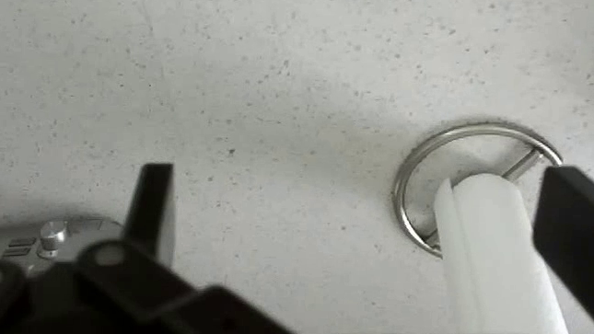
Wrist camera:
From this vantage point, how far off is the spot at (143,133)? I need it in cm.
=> Around 56.3 centimeters.
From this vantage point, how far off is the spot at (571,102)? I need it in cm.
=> Around 52.0 centimeters.
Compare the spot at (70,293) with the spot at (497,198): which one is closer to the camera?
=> The spot at (70,293).
